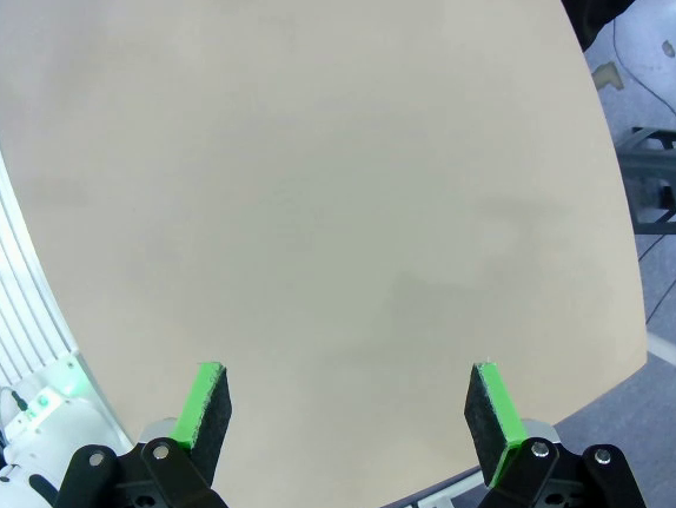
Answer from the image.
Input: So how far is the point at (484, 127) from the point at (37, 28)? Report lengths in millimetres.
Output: 466
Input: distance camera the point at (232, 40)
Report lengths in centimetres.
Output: 34.0
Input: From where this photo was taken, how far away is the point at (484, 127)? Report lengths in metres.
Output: 0.373
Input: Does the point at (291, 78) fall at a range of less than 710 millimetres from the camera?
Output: Yes.
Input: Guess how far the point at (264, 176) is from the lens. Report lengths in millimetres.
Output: 362
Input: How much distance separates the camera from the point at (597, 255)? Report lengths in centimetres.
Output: 40.5
